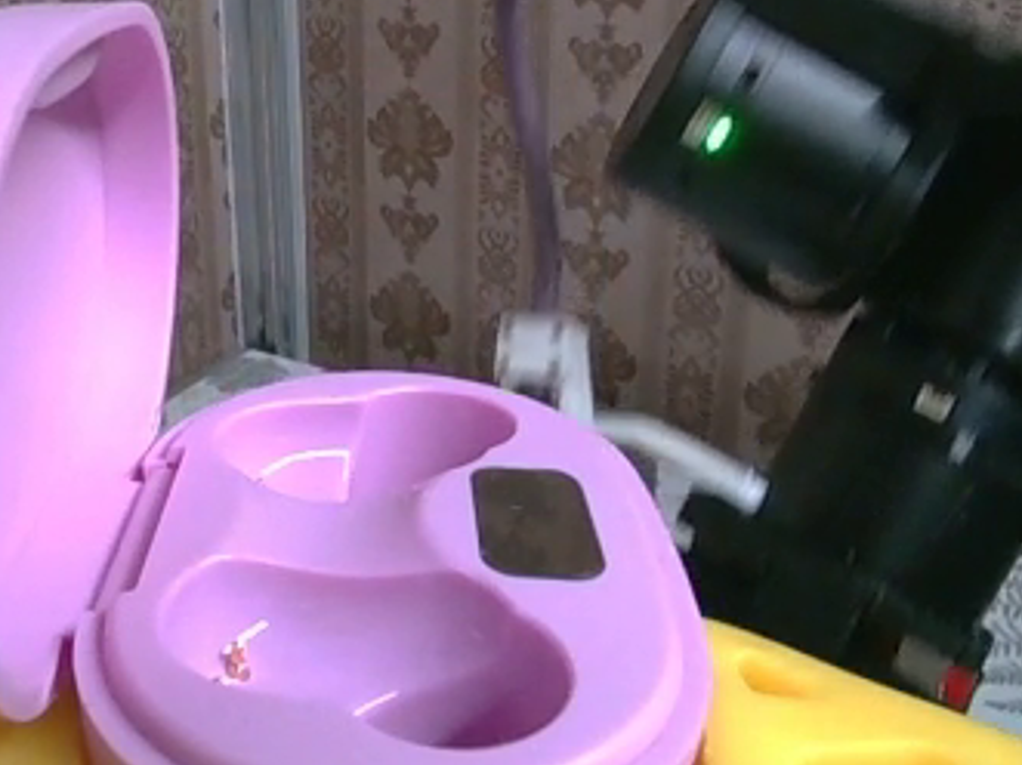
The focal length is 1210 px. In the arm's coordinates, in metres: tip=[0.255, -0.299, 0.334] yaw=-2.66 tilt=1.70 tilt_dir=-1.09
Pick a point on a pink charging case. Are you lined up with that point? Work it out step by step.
Pink charging case: pixel (402, 664)
Spot straight below the gripper: (388, 688)
Gap right in the image ≈ 0.002 m
Gap up in the image ≈ -0.013 m
Image right, in the arm's axes = (cos(yaw), sin(yaw)) = (cos(-2.66), sin(-2.66)) = (-0.886, -0.463)
Image up, in the arm's axes = (-sin(yaw), cos(yaw)) = (0.463, -0.886)
Move = gap right · image right + gap up · image up = 0.002 · (-0.886, -0.463) + (-0.013) · (0.463, -0.886) = (-0.008, 0.011) m
Target = tip + move = (0.255, -0.299) + (-0.008, 0.011) = (0.247, -0.288) m
Distance to move = √((-0.008)² + 0.011²) = 0.014 m
Lined up (within 0.02 m)? 0.014 < 0.02, so yes
